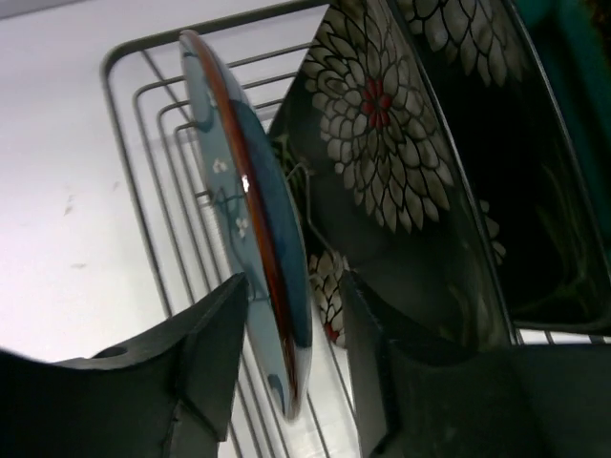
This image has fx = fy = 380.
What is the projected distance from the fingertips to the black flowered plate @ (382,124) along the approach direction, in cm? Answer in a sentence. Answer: The forward distance from the fingertips along the approach axis to the black flowered plate @ (382,124) is 8.9 cm.
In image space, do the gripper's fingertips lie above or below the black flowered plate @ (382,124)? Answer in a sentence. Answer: The gripper's fingertips appear below the black flowered plate @ (382,124) in the frame.
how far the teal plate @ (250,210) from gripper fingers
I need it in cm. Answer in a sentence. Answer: Right now, the teal plate @ (250,210) is 4.1 cm from the gripper tips.
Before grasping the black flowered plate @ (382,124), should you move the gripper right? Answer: Yes.
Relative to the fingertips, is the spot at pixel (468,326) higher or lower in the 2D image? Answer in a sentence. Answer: In the 2D image, the spot at pixel (468,326) appears lower than the fingertips.
